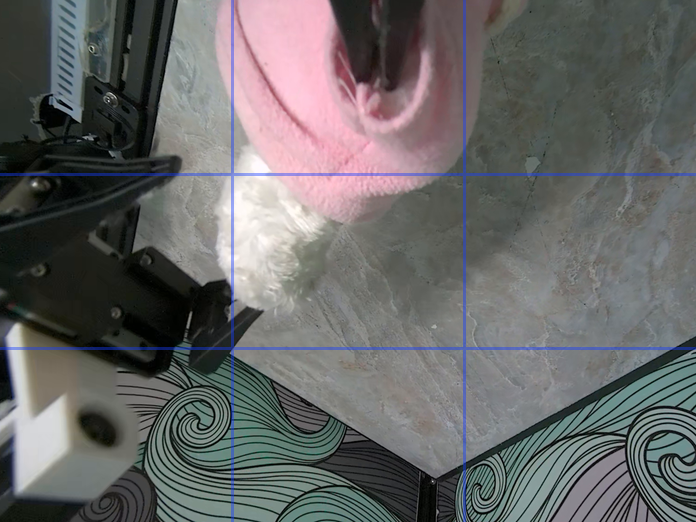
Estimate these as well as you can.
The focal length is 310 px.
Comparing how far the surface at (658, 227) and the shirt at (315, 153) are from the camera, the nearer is the shirt at (315, 153).
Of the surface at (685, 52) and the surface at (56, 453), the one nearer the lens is the surface at (56, 453).
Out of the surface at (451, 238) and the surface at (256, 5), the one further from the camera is the surface at (451, 238).
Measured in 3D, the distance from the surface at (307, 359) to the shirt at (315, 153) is 50.4 cm.
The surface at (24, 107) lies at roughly 46.4 cm from the camera.
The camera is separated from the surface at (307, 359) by 57.4 cm.
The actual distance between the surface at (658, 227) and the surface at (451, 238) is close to 22.3 cm.
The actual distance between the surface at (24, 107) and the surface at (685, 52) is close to 76.1 cm.
